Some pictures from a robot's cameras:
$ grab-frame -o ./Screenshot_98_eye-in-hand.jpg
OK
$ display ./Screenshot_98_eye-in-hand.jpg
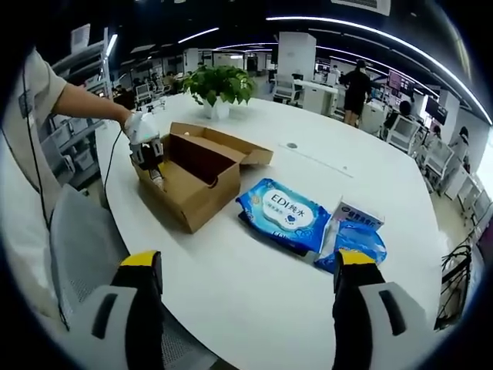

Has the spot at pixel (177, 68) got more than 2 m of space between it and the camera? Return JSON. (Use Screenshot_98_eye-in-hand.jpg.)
{"result": true}
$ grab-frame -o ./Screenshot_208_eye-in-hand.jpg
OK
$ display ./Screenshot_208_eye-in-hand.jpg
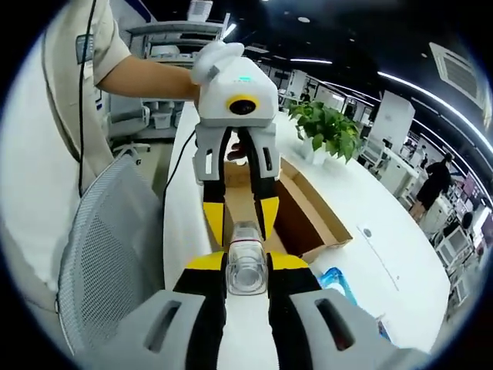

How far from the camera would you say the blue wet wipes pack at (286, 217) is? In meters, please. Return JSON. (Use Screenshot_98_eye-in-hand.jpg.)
{"result_m": 0.29}
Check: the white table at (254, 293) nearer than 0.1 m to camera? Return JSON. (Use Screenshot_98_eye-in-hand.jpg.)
{"result": false}
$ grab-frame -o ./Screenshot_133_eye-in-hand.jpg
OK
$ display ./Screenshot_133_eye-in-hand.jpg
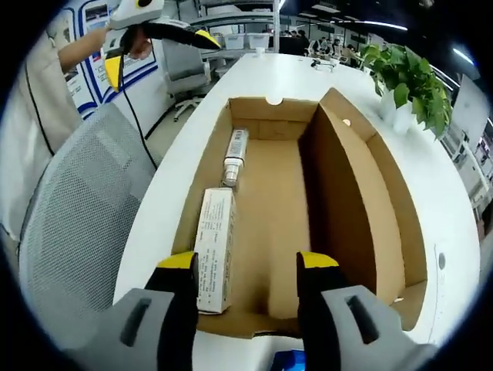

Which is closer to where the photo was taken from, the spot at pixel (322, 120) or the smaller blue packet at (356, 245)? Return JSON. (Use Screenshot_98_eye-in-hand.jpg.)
{"result": "smaller blue packet at (356, 245)"}
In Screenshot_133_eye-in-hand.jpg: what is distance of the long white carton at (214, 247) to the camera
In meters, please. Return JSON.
{"result_m": 0.13}
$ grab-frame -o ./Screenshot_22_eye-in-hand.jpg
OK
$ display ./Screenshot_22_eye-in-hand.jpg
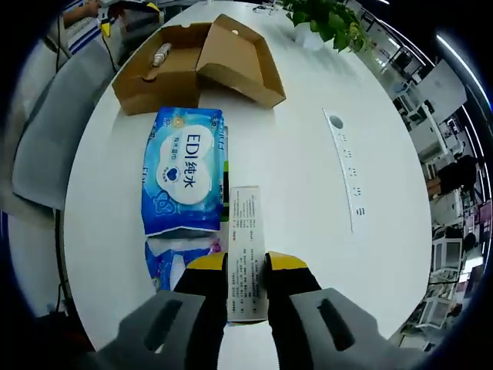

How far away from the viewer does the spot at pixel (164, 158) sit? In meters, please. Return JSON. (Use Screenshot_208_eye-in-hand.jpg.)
{"result_m": 1.94}
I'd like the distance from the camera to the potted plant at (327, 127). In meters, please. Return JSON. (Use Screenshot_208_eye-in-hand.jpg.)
{"result_m": 0.61}
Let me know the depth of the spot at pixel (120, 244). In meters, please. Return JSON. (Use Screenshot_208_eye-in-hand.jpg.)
{"result_m": 0.21}
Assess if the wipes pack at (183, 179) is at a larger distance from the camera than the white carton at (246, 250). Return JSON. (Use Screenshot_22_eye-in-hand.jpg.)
{"result": true}
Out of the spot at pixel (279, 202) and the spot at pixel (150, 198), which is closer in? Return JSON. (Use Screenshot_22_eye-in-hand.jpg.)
{"result": "spot at pixel (150, 198)"}
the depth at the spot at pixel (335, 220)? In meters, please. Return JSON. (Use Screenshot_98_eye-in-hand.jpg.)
{"result_m": 0.28}
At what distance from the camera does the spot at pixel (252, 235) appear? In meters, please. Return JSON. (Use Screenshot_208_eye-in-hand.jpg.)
{"result_m": 0.14}
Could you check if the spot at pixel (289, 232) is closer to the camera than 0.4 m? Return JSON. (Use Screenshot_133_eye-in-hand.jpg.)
{"result": true}
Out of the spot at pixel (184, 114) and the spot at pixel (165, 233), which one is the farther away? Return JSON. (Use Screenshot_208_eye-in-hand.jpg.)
{"result": "spot at pixel (184, 114)"}
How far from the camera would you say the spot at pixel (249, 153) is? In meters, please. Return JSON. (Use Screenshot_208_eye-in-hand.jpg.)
{"result_m": 0.18}
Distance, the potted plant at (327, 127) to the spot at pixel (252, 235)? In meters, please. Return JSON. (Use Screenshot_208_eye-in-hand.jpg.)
{"result_m": 0.64}
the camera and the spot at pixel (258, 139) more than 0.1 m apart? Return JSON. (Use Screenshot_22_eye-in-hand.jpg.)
{"result": true}
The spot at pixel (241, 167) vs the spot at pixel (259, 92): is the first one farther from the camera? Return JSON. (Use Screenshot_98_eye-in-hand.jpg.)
{"result": false}
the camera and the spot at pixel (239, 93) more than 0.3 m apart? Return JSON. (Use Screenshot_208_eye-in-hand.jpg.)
{"result": false}
